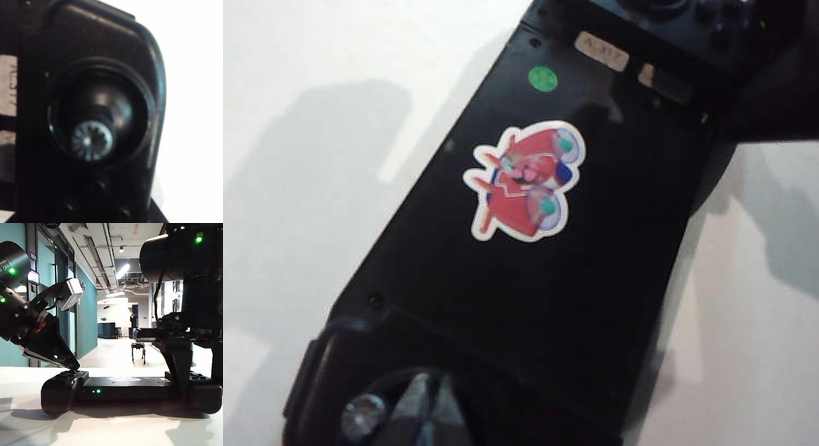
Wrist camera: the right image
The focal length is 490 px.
How wide should I open the fingers to get around the red-and-white sticker at (x=520, y=181) in m? Answer: approx. 0.036 m
What's the camera depth reading for the red-and-white sticker at (x=520, y=181) in m? Answer: approx. 0.150 m
